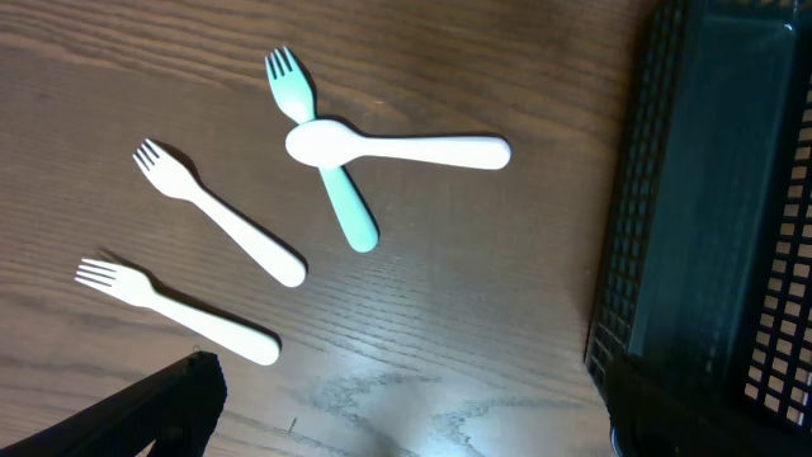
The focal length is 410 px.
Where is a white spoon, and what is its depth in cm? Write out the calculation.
Position in the image: (322, 144)
Endpoints: (286, 142), (509, 146)
Size in the image = sqrt((509 - 286)**2 + (146 - 142)**2) = 223 px
Actual size ~ 15.9 cm
Distance = focal length * actual size / size in the image = 410 * 15.9 / 223 = 29.2 cm
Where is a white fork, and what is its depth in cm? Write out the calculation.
Position in the image: (165, 170)
Endpoints: (137, 150), (300, 283)
Size in the image = sqrt((300 - 137)**2 + (283 - 150)**2) = 210 px
Actual size ~ 15.9 cm
Distance = focal length * actual size / size in the image = 410 * 15.9 / 210 = 31.0 cm
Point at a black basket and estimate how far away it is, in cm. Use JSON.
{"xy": [703, 296], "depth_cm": 28.6}
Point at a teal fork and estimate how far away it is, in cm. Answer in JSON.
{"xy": [292, 90], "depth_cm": 29.2}
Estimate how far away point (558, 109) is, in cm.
29.0
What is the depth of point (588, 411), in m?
0.30
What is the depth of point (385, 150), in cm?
29.7
